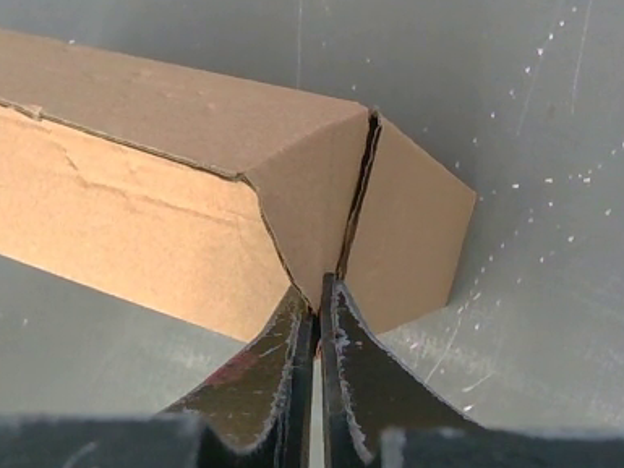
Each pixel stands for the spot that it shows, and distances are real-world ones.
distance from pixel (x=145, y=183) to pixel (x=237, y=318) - 0.042 metres
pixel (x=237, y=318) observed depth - 0.163 metres
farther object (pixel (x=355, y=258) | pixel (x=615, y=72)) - pixel (x=615, y=72)
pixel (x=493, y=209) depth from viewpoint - 0.314 metres
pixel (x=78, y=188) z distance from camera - 0.174 metres
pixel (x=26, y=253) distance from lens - 0.187 metres
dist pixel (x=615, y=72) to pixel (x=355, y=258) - 0.191 metres
